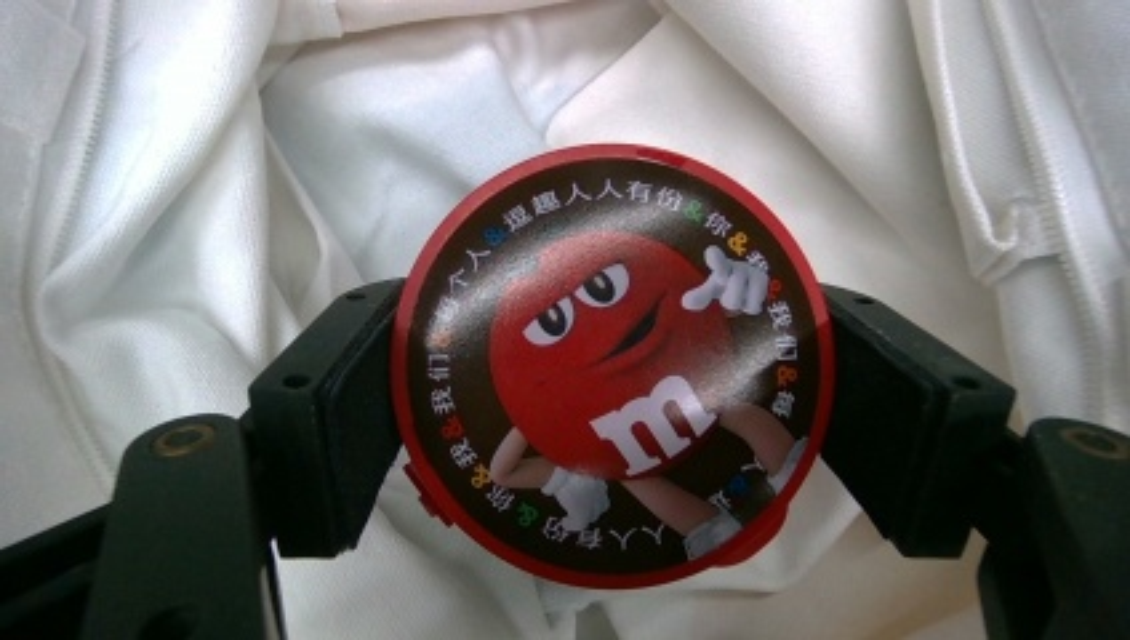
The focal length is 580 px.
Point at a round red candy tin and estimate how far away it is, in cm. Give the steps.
Pixel: (614, 334)
Opposite edges: (611, 145), (611, 585)
Span in the image = 585 - 145 = 440 px
Physical span: about 5.7 cm
Distance = focal length * physical span / span in the image = 580 * 5.7 / 440 = 7.5 cm
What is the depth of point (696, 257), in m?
0.08
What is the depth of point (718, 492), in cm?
7.2
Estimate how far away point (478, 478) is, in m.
0.07
